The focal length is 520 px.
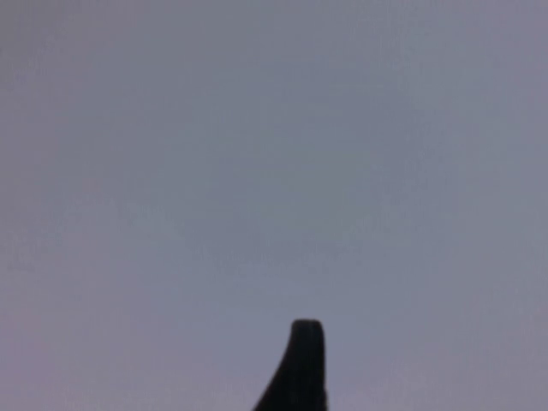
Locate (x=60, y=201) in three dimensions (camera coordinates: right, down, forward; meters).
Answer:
(-0.153, -0.008, 0.385)

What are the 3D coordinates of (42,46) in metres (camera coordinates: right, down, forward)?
(-0.163, -0.121, 0.380)

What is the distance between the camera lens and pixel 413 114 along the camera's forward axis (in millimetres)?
373

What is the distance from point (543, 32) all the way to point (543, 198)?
11.6 cm

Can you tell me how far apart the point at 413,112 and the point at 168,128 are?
0.587 feet

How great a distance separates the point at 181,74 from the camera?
0.382 m

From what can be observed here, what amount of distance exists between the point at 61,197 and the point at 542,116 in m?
0.350

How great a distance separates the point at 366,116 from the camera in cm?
37.5

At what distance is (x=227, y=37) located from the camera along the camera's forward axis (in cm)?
38.0

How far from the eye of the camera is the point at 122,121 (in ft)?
1.257

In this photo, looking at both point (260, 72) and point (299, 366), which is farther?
point (260, 72)

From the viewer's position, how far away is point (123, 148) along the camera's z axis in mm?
384

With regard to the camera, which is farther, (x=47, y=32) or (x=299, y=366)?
(x=47, y=32)

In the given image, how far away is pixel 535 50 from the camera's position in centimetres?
36.5

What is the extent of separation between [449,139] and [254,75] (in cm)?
14.8

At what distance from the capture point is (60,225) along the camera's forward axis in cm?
38.5

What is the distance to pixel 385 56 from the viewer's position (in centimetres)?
37.4

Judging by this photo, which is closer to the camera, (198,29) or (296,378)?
(296,378)

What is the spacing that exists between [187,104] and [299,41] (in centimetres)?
9.4

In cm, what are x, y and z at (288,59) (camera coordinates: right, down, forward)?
(1.5, -11.1, 37.8)

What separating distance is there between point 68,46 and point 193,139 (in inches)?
4.42
